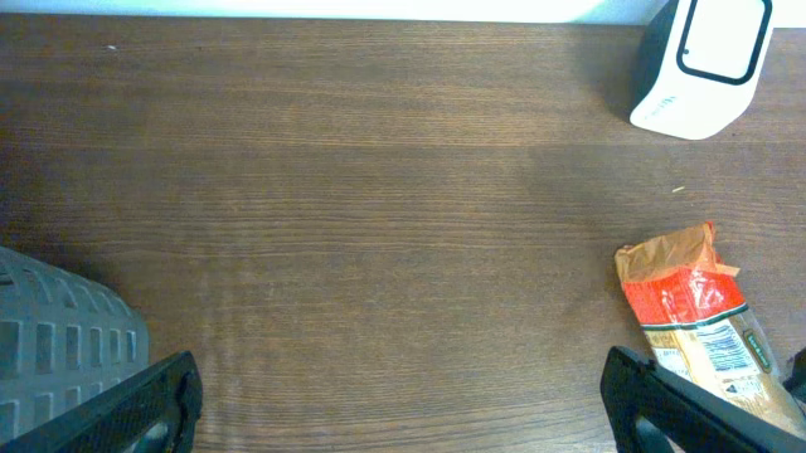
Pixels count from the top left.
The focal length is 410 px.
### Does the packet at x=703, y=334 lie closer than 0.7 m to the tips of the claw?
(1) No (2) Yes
2

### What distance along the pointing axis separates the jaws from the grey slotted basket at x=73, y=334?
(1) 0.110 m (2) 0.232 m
1

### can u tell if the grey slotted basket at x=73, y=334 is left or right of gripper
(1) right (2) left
2

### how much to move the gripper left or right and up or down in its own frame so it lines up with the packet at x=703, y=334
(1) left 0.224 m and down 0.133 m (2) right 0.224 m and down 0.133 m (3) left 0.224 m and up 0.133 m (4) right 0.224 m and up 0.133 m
2

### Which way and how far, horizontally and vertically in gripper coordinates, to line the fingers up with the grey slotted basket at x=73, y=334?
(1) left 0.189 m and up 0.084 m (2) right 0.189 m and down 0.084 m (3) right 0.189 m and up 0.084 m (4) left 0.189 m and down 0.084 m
4

